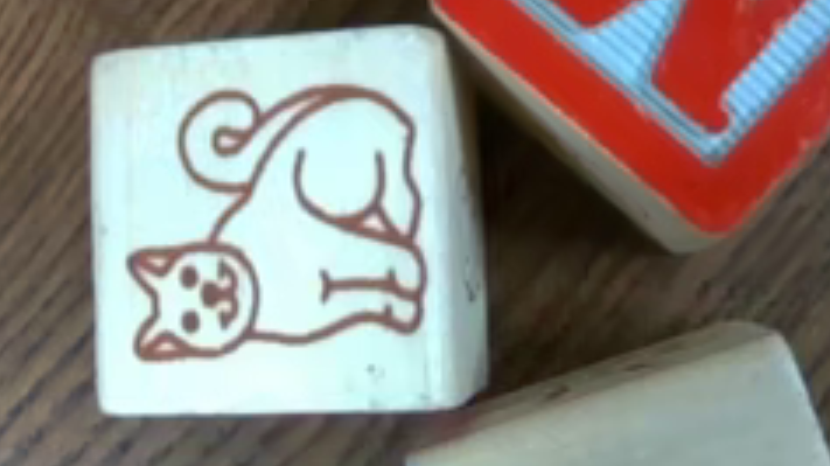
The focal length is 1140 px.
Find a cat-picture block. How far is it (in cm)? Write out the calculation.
Position in the image: (288, 289)
Edge pixels: (282, 36), (293, 411)
Apparent span = sqrt((293 - 282)**2 + (411 - 36)**2) = 375 px
Actual span ~ 3.0 cm
Distance from the camera = focal length * actual span / apparent span = 1140 * 3.0 / 375 = 9.1 cm
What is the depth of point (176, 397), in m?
0.091
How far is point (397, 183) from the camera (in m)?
0.089
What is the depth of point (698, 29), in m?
0.085
